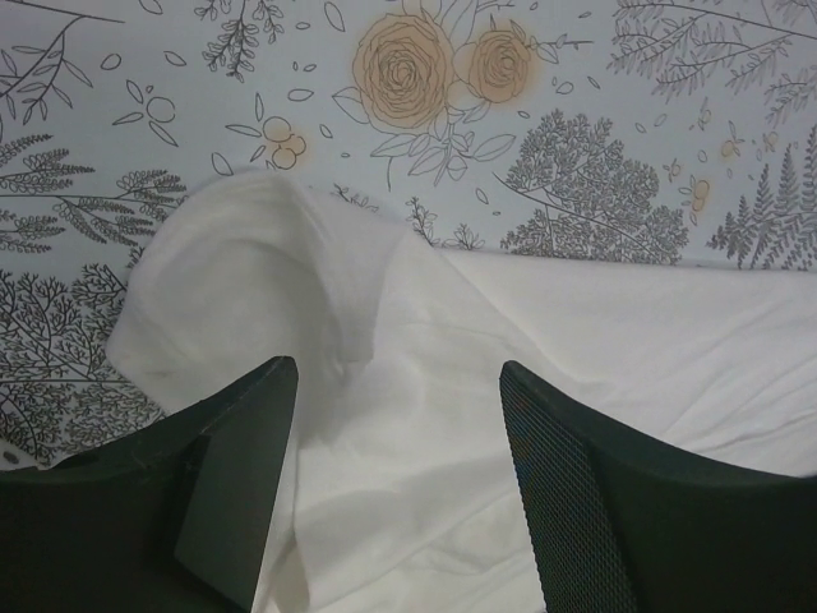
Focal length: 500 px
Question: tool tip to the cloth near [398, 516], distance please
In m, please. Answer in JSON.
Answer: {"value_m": 0.149}

